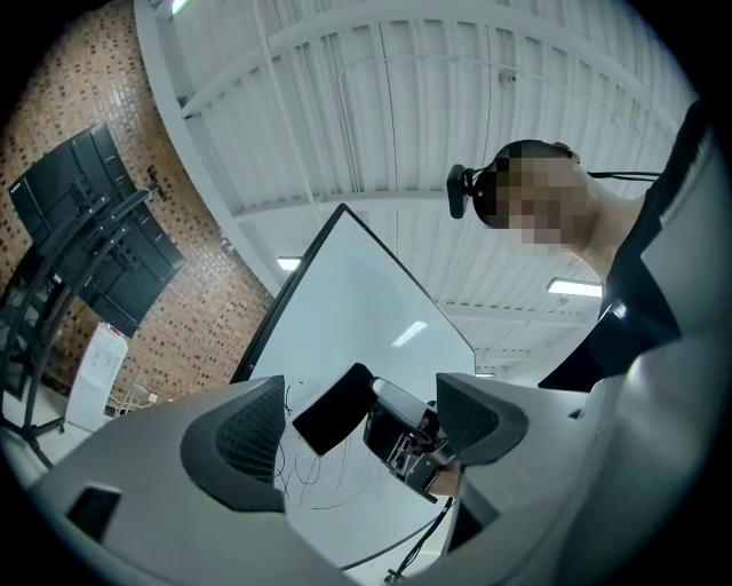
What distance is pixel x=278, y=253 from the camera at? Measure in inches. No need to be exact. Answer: It's roughly 97 in from the lens.
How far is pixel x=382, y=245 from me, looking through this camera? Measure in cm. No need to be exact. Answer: 54 cm, roughly.
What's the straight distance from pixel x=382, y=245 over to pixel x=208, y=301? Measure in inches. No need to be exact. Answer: It comes to 91 in.
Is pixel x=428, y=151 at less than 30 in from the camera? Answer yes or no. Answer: no
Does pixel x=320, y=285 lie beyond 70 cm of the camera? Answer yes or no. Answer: no
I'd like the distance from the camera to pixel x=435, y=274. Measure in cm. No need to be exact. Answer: It's 217 cm away.
